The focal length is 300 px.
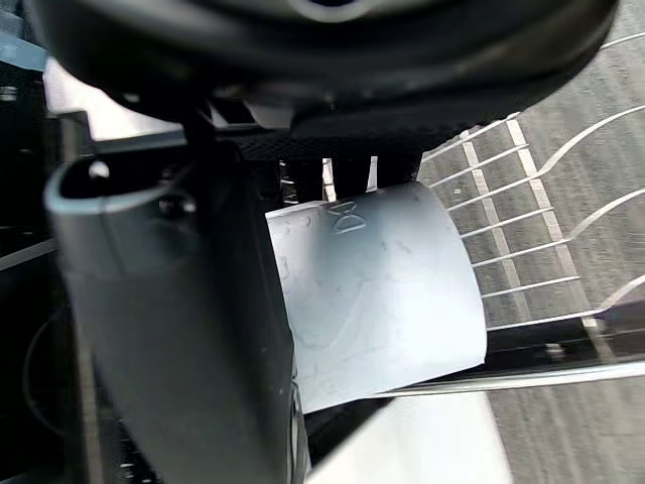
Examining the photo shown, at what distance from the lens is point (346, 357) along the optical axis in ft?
0.288

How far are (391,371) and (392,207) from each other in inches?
2.01

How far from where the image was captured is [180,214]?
41mm

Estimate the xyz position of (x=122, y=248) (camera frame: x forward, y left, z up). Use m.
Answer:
(0.039, 0.026, 0.000)

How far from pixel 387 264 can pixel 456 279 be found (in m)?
0.021

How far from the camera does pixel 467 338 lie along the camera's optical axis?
9.2 centimetres

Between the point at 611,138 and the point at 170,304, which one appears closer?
the point at 170,304

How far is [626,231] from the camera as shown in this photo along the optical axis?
49.3cm

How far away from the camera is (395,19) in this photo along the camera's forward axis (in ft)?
0.129

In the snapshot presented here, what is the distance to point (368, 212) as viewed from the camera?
0.329ft

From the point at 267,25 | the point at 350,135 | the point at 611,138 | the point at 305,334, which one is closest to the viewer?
the point at 267,25

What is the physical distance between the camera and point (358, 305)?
9.1 cm

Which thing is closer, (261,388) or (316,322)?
(261,388)

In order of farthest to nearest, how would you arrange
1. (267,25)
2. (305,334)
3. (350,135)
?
(305,334) → (350,135) → (267,25)

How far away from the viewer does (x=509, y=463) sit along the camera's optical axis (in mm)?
559

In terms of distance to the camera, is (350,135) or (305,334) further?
(305,334)

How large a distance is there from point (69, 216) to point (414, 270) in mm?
82

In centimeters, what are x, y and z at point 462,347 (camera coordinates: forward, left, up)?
(9.2, -4.1, -3.1)

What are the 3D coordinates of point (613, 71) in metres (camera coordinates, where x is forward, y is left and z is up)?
(0.541, -0.517, 0.315)

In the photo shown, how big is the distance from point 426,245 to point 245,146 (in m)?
0.061

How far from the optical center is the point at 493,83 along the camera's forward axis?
45 millimetres

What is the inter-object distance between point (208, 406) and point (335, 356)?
1.71 inches

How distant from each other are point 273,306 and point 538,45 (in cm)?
6.3
